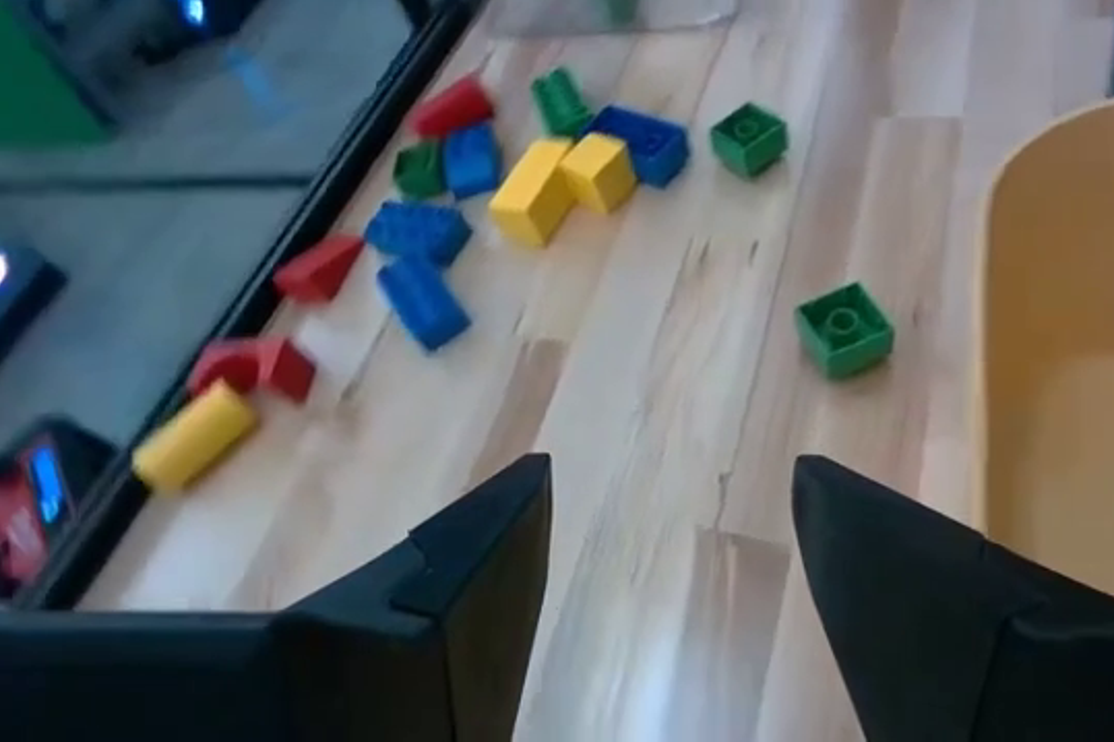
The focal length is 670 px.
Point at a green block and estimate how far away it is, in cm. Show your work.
Location: (844, 327)
Edge pixels: (806, 351), (882, 313)
Size in pixels = √((882 - 806)² + (351 - 313)²) = 85 px
Actual size ≈ 3.6 cm
Distance = focal length × actual size / size in pixels = 670 × 3.6 / 85 = 28.4 cm
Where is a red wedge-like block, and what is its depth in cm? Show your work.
Location: (311, 277)
Edge pixels: (285, 297), (363, 245)
Size in pixels = √((363 - 285)² + (297 - 245)²) = 94 px
Actual size ≈ 6.0 cm
Distance = focal length × actual size / size in pixels = 670 × 6.0 / 94 = 42.8 cm
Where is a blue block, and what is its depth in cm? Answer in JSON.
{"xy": [656, 139], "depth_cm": 39.7}
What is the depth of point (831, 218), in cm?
35.2
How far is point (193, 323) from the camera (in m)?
1.934
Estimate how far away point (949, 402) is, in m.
0.281
